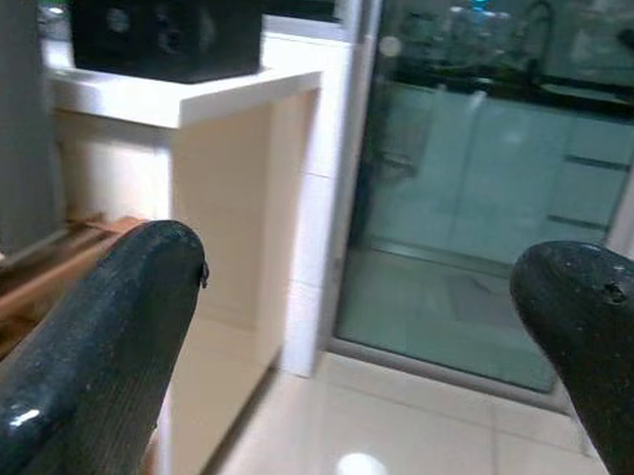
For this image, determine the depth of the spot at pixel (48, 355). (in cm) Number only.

6.1

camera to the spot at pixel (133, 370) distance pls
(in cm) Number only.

7.1

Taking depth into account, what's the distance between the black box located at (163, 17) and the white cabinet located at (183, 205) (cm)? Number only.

23.9

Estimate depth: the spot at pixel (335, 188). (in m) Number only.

1.124

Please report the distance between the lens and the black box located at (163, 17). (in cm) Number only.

64.3

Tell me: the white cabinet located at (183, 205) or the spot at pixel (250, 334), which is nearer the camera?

white cabinet located at (183, 205)

